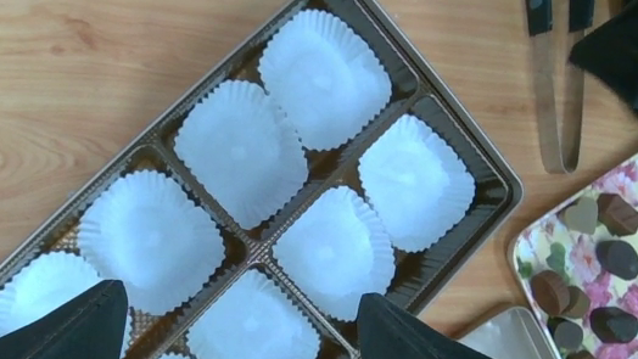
Query: gripper pushed 10 centimeters where it points... still short of the round chocolate at [615, 253]?
Result: Yes
Query: Horizontal alignment with the round chocolate at [615, 253] requires moving which way, left or right?
Result: Right
Query: What's the remaining forward stroke to the paper cup at [239, 150] (cm)? A rough figure will do.
Result: 19 centimeters
